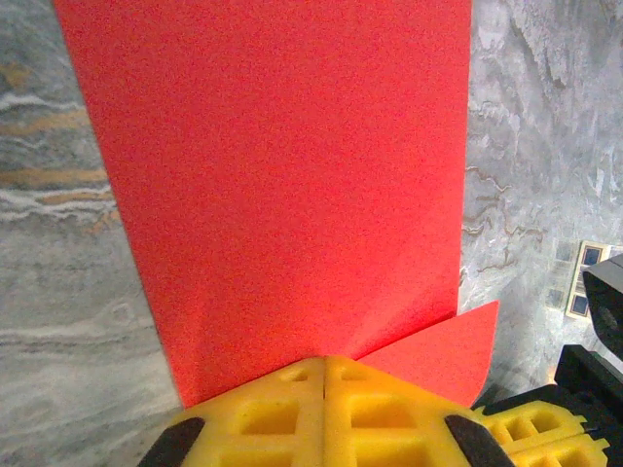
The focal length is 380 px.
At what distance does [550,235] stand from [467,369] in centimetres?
10.9

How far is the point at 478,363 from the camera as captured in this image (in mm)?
172

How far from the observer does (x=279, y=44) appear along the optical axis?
6.9cm

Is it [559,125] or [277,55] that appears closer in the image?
[277,55]

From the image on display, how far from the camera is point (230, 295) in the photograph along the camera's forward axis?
0.236ft

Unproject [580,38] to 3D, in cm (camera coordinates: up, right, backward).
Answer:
(10.0, 13.5, -19.4)

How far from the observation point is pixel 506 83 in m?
0.14

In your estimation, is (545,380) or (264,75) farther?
(545,380)

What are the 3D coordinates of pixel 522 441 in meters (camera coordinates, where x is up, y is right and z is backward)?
(-0.086, 0.085, -0.157)

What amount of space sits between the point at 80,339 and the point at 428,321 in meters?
0.10

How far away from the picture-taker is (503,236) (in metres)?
0.17

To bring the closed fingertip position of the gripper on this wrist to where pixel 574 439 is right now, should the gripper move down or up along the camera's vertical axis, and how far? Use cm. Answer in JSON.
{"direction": "down", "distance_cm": 4.6}

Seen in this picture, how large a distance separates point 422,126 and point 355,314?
0.06m

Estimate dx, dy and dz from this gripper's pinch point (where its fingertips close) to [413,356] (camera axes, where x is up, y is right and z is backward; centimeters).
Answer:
(-0.5, 3.0, -3.2)

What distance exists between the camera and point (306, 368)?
0.08m

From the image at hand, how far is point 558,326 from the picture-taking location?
28.8cm

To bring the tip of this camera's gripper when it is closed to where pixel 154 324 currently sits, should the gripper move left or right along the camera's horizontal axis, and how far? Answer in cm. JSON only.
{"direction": "left", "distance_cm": 2.8}

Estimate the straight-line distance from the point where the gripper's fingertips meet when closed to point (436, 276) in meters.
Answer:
0.06

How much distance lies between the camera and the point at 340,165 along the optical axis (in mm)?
86

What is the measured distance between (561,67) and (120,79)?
7.98 inches

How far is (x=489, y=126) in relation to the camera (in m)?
0.14

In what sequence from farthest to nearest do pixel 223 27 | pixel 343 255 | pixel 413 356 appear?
pixel 413 356 → pixel 343 255 → pixel 223 27

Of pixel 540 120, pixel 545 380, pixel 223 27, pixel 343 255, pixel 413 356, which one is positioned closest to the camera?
pixel 223 27

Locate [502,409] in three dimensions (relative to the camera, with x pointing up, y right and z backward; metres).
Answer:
(-0.080, 0.085, -0.173)

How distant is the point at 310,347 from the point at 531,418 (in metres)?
0.13

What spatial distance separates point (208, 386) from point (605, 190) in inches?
14.49
